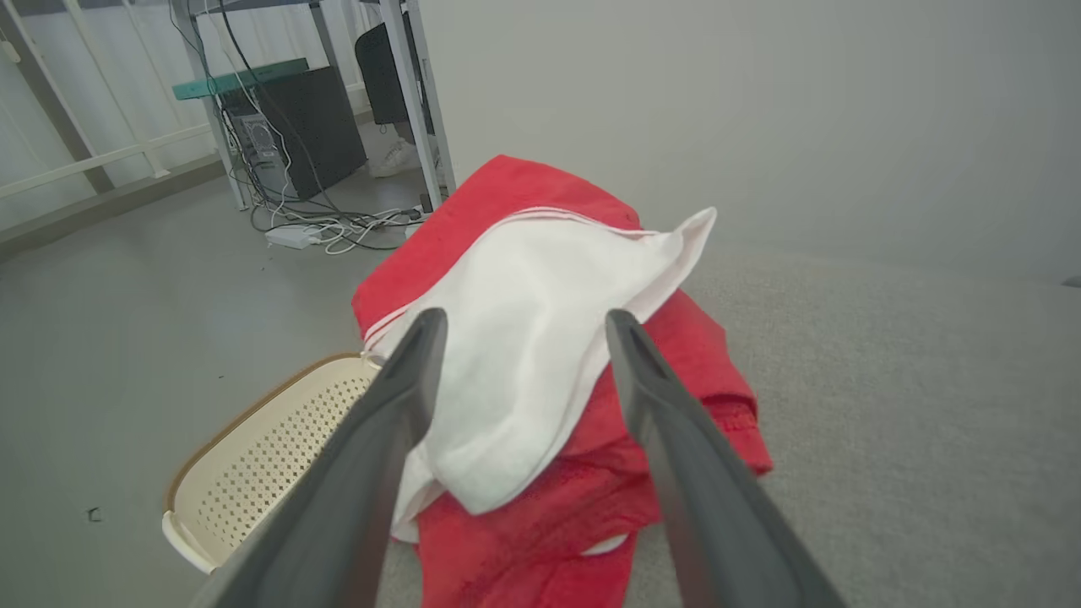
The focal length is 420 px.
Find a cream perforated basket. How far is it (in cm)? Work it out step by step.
Location: (238, 475)
Opposite edges: (174, 547), (348, 354)
Span in the image = sqrt((348 - 174)^2 + (547 - 354)^2) = 260 px
Actual span ≈ 31.0 cm
Distance = focal length * actual span / span in the image = 420 * 31.0 / 260 = 50.1 cm
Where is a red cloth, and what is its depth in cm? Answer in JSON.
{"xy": [501, 556], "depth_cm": 13.5}
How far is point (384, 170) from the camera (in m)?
1.714
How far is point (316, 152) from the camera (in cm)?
147.5
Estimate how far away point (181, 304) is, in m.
1.071
